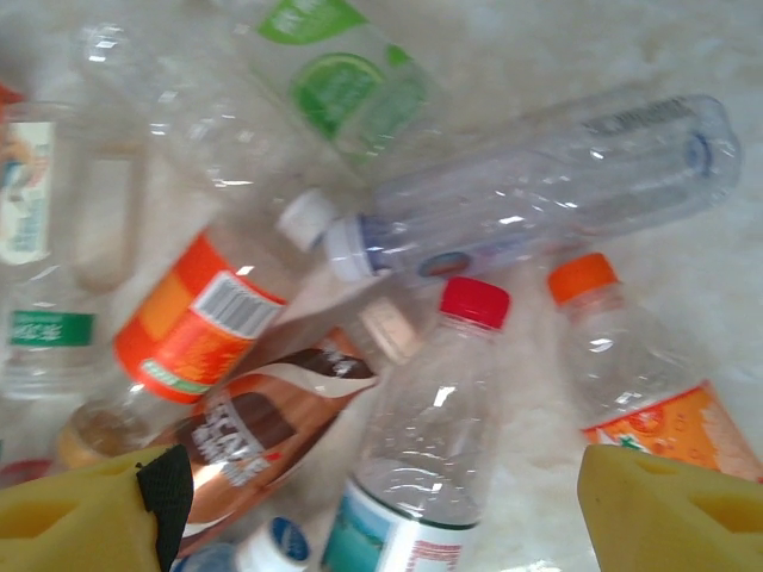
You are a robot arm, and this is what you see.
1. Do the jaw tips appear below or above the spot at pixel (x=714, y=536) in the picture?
above
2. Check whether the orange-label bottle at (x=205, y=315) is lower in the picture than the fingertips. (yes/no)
no
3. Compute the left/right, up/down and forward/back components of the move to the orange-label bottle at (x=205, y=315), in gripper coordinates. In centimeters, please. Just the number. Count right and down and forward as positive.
-8.2, 3.2, 12.2
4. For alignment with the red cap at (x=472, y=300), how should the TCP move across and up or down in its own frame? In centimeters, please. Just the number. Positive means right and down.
4.1, 2.4
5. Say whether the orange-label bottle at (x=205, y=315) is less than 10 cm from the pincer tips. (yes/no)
no
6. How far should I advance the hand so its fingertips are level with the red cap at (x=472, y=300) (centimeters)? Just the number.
12.0
